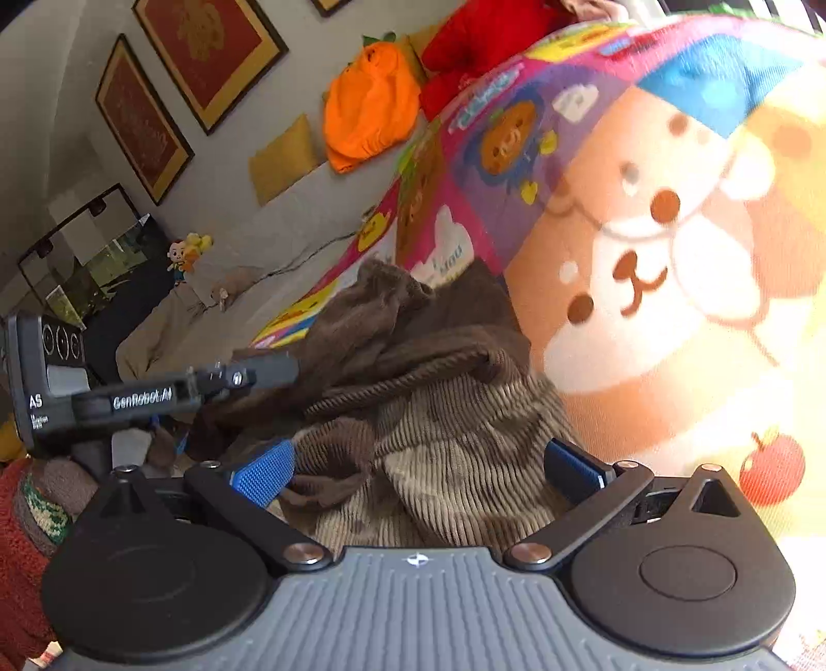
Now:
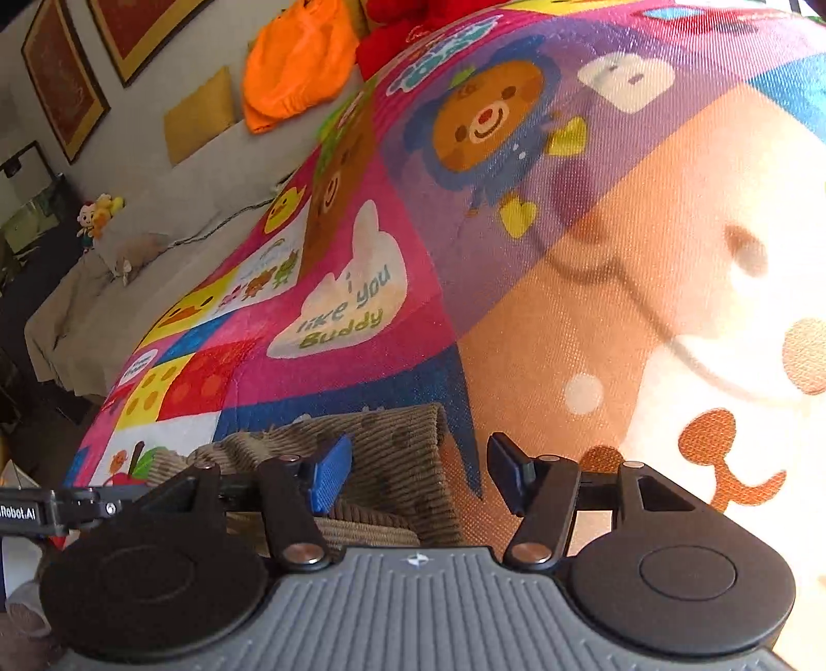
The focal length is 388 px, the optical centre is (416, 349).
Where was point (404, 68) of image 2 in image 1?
[459, 110]
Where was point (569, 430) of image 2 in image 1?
[563, 291]
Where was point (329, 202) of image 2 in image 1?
[414, 213]
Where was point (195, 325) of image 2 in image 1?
[305, 318]
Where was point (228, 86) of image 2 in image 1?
[308, 132]
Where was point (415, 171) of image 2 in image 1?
[472, 180]
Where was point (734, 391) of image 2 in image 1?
[633, 240]
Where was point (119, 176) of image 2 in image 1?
[207, 216]
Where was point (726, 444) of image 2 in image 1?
[635, 265]
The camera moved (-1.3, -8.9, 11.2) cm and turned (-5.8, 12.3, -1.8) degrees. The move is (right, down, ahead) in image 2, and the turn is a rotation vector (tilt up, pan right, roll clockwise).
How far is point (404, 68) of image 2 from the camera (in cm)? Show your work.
Same point in image 1: (459, 110)
Lens distortion: too large to triangulate
Depth by eye ≈ 33.5 cm
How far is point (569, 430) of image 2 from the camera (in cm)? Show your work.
Same point in image 1: (563, 291)
Lens distortion: too large to triangulate
Depth by eye ≈ 13.5 cm
